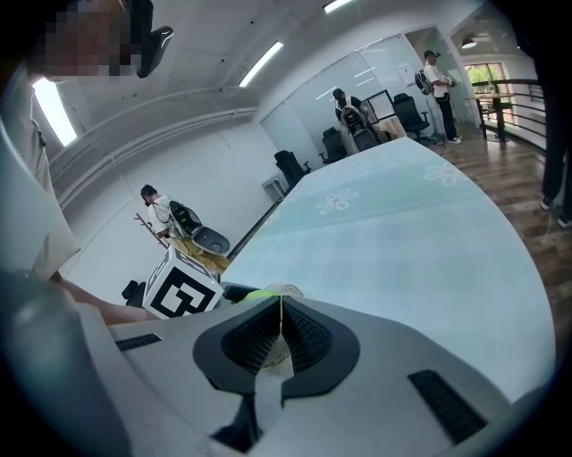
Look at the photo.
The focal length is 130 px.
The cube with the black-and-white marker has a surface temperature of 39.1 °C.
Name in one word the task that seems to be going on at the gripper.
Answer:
Grasping
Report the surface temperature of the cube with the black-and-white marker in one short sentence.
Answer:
The cube's surface temperature is 39.1 °C.
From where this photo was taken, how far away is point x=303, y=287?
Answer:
0.255 m.
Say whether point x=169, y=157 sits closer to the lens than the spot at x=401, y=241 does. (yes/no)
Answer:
No.
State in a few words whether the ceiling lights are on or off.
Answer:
Switched on
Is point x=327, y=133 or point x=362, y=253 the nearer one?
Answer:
Point x=362, y=253.
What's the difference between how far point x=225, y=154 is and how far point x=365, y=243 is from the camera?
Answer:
2.687 m.
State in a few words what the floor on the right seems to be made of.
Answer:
Wood planks
